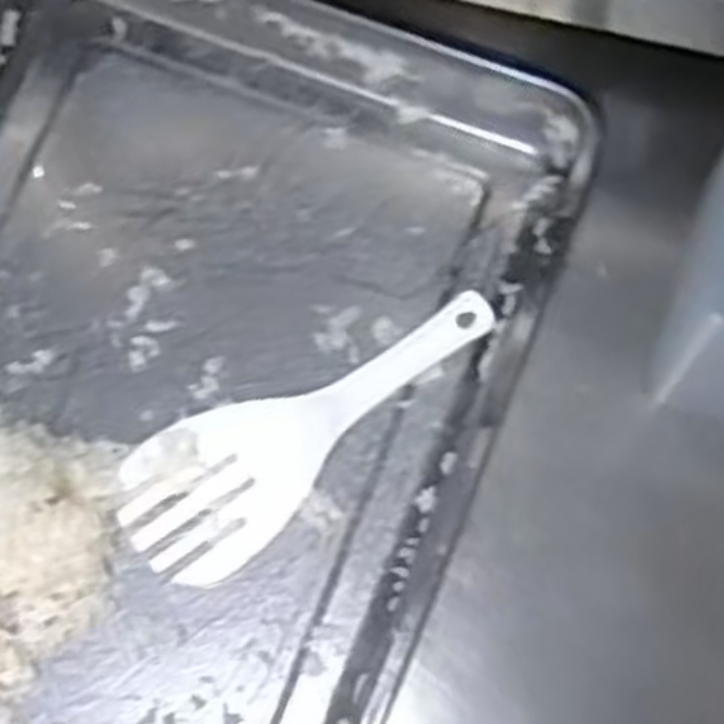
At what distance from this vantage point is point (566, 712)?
66.2 centimetres

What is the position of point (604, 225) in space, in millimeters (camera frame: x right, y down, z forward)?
(153, -84, 763)

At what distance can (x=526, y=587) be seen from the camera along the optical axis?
0.68m

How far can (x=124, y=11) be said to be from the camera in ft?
2.63

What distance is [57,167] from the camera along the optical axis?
760 mm

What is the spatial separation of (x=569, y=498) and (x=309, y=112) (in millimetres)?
301

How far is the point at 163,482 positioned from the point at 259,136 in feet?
0.79

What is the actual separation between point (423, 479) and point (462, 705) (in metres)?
0.14

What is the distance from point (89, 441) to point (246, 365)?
4.17 inches

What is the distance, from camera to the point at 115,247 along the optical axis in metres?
0.74

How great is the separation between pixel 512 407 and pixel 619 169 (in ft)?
0.57

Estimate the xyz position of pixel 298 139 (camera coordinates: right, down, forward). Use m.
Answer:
(-0.041, -0.139, 0.774)

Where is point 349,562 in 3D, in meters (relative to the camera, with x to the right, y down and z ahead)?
(-0.007, 0.119, 0.681)

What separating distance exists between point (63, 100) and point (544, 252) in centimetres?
32.8

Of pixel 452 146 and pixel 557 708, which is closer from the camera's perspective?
pixel 557 708

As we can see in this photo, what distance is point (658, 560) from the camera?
0.69 meters

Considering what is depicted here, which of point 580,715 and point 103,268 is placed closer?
point 580,715

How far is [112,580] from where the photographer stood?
2.186ft

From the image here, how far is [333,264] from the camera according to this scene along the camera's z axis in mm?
743

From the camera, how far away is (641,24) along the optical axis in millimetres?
715

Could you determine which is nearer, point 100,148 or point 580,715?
point 580,715
